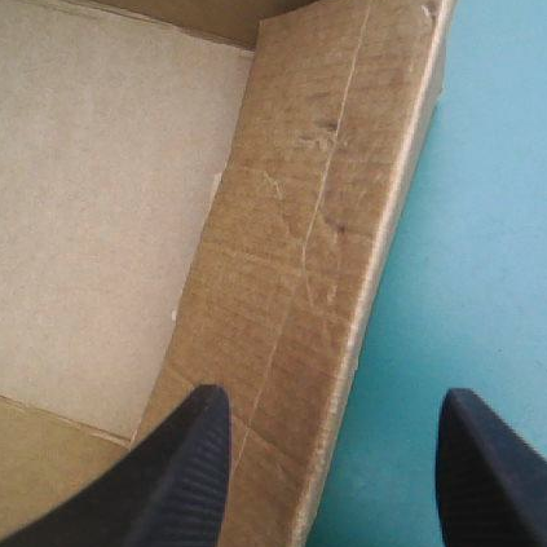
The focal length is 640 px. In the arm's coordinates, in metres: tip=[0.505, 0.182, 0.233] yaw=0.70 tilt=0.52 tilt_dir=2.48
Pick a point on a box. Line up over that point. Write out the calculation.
Box: at (159, 194)
Where the gripper would land: (366, 393)
Error right in the picture: about -0.090 m
Error up in the picture: about 0.082 m
Picture right, in the arm's axes = (cos(yaw), sin(yaw)) = (cos(0.70), sin(0.70)) = (0.765, 0.644)
Picture up, in the arm's axes = (-sin(yaw), cos(yaw)) = (-0.644, 0.765)
Move = error right * picture right + error up * picture up = -0.090 * (0.765, 0.644) + 0.082 * (-0.644, 0.765) = (-0.122, 0.005) m
New position = tip + move = (0.505, 0.182) + (-0.122, 0.005) = (0.383, 0.187) m
Distance to move = sqrt((-0.122)^2 + 0.005^2) = 0.122 m
Lined up to begin with (within 0.02 m)? 0.122 >= 0.02, so no
